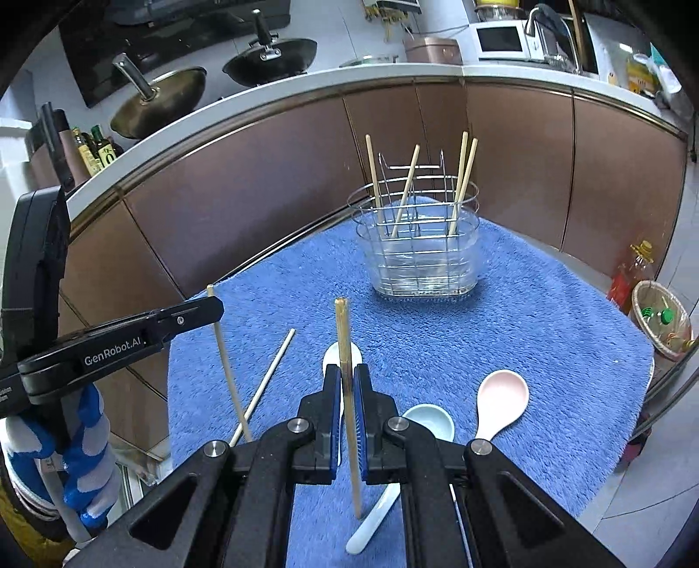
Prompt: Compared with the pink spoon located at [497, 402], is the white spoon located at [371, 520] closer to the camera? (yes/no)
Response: Yes.

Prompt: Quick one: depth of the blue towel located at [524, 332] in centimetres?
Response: 26.1

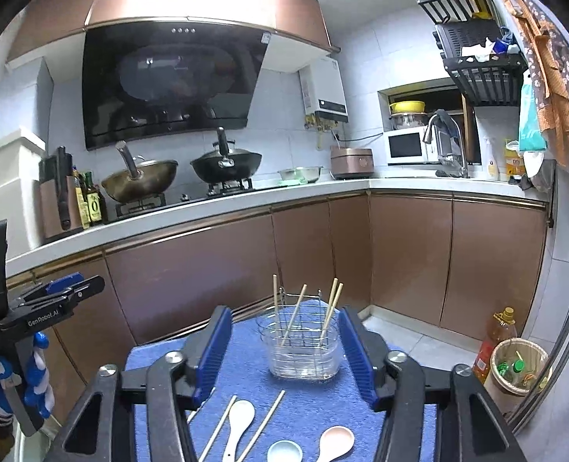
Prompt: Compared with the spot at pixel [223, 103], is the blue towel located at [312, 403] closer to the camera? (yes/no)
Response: Yes.

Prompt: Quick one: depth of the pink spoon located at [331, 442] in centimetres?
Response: 24.1

